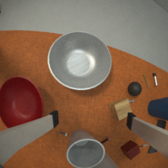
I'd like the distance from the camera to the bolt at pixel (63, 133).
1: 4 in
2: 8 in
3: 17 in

2

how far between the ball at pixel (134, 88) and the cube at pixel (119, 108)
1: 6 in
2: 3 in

2

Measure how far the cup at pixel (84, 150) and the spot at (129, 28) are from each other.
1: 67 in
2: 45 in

1

